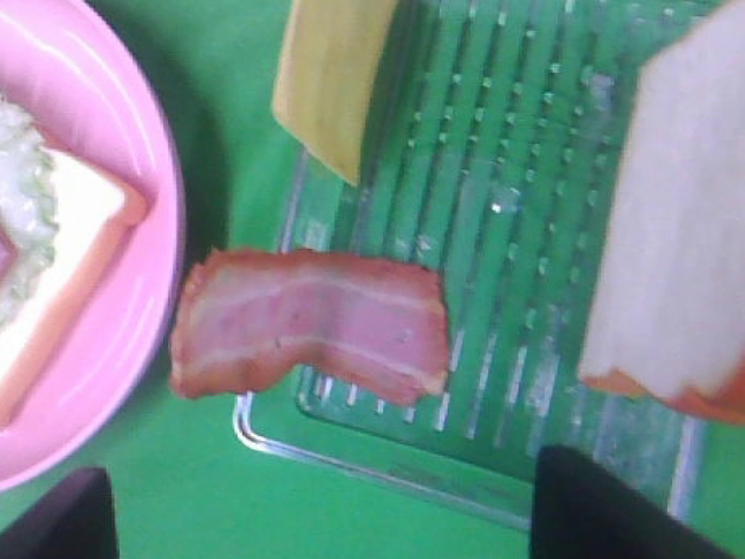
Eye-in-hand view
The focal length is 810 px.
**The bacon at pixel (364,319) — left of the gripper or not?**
No.

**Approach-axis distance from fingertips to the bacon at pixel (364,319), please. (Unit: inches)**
6.1

